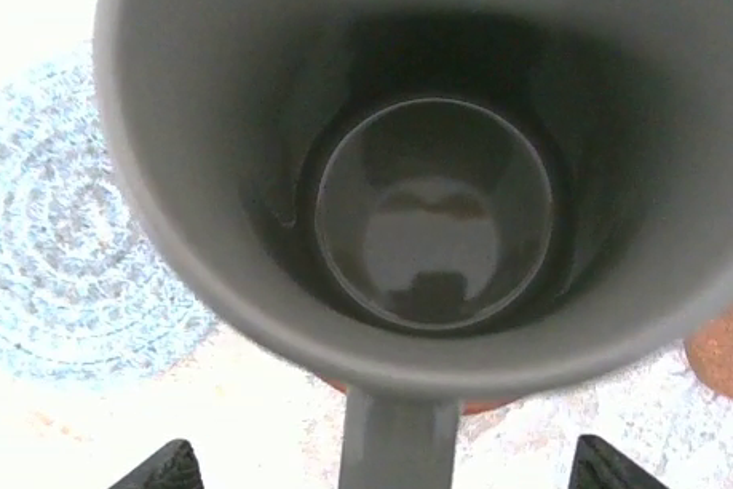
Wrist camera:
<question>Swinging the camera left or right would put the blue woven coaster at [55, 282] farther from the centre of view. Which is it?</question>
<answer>right</answer>
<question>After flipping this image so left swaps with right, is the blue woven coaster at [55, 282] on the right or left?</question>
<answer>right</answer>
